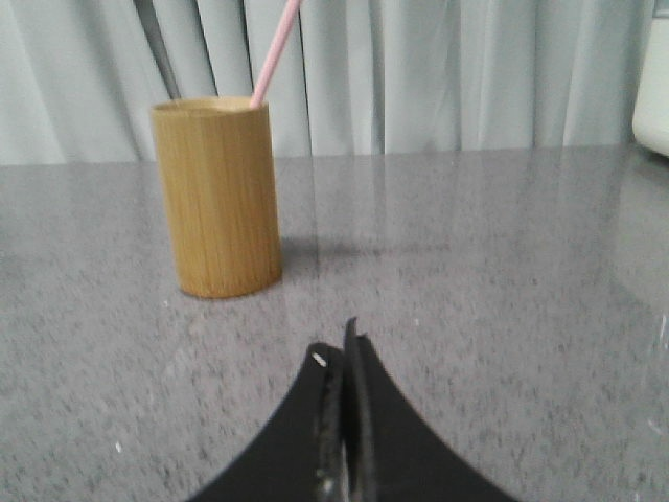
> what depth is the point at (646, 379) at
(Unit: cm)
~26.8cm
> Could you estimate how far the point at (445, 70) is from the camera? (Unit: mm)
~709mm
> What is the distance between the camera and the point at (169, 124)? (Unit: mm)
~327mm
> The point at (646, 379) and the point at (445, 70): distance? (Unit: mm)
~535mm
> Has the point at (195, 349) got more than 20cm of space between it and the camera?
yep
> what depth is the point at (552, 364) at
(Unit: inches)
~11.2in
